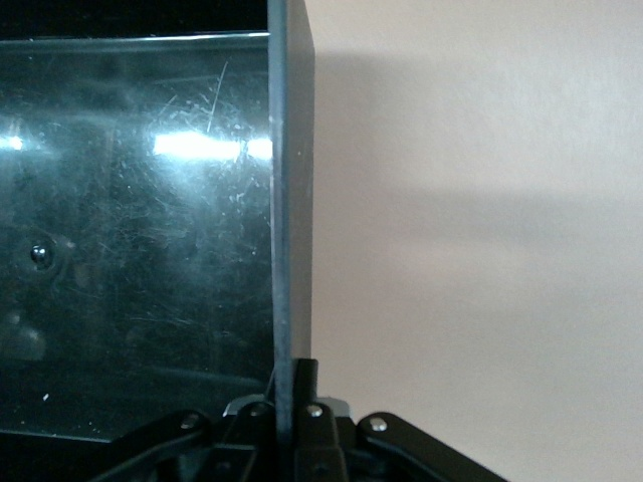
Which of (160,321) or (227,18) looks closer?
(227,18)

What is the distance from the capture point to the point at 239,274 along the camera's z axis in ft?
0.681

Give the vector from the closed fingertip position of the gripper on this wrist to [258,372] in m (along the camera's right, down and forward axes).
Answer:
(-0.025, 0.012, 0.051)

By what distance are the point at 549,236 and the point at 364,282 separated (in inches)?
4.73

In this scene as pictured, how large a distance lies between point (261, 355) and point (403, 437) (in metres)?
0.122

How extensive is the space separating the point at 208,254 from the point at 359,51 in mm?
141

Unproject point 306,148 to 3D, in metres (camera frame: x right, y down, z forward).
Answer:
(-0.007, -0.036, 0.148)

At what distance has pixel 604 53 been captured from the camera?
0.718 feet

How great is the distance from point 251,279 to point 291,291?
0.097 meters

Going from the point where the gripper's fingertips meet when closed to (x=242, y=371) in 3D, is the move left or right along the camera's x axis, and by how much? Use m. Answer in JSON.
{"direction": "left", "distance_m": 0.034}

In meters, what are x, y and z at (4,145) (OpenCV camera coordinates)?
(-0.176, -0.054, 0.212)

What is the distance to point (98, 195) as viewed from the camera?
0.689 ft

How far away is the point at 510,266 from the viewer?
0.248m

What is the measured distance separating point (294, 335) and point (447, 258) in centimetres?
15.4

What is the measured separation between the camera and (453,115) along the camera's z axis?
0.743 feet

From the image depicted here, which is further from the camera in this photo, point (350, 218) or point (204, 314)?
point (350, 218)

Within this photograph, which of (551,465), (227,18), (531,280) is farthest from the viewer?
(551,465)

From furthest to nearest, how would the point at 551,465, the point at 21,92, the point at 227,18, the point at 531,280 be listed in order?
the point at 551,465 > the point at 531,280 > the point at 21,92 > the point at 227,18

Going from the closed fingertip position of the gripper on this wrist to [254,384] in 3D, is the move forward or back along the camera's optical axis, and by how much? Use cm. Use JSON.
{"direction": "forward", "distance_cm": 5.2}

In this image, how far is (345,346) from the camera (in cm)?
26.1

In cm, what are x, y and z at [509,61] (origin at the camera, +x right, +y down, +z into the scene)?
(10.6, -10.3, 22.0)

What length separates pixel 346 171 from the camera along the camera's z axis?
0.766ft

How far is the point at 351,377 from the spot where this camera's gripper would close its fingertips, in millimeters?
111

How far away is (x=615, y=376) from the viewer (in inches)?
10.52

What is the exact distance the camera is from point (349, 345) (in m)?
0.261

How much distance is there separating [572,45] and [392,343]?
207 millimetres
